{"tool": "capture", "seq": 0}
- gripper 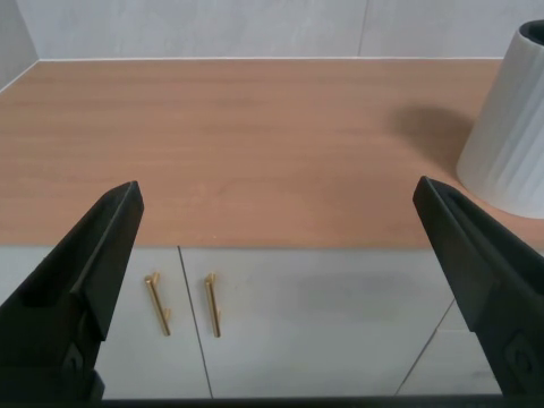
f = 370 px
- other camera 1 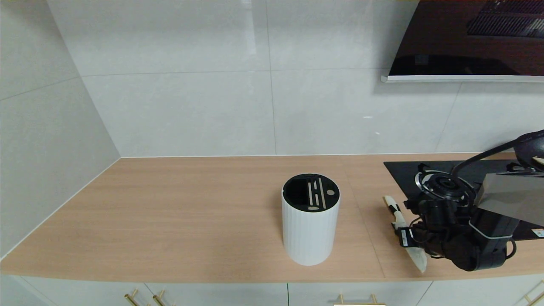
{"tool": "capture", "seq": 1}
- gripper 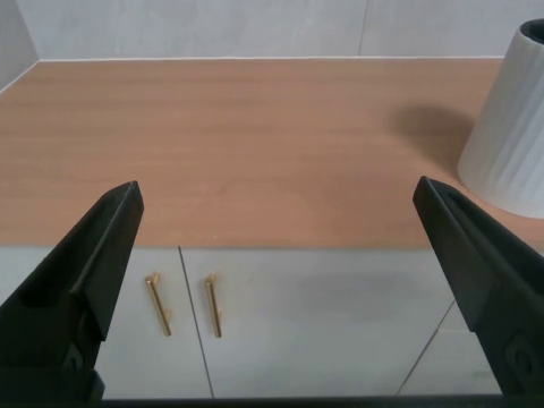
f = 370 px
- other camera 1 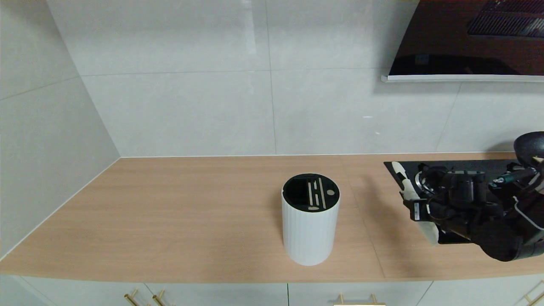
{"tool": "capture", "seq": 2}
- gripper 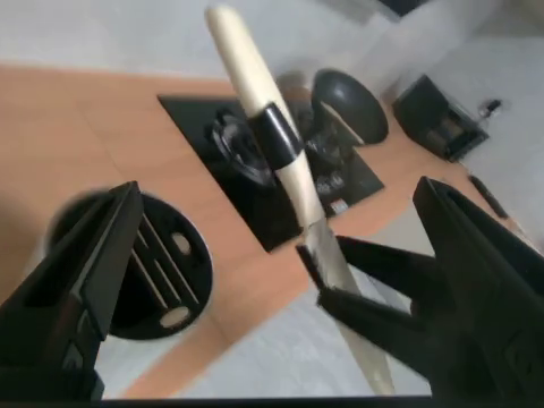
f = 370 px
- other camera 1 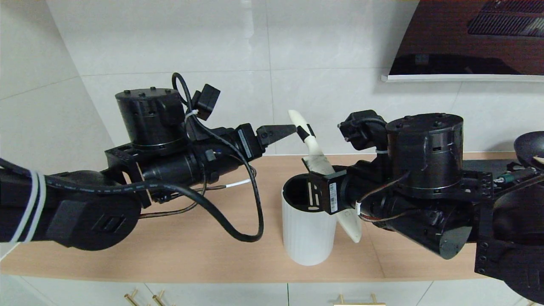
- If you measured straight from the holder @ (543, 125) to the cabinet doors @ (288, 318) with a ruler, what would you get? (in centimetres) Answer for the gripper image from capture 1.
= 41.5
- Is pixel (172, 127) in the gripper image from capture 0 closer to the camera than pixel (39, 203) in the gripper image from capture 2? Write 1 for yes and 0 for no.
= 0
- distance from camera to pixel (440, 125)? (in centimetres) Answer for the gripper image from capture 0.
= 65.9
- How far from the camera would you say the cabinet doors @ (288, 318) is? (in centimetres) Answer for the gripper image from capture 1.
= 58.6
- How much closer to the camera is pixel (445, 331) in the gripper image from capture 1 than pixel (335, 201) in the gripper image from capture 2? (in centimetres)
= 24.6
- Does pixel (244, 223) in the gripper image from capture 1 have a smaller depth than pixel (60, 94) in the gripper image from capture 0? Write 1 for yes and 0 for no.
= 1
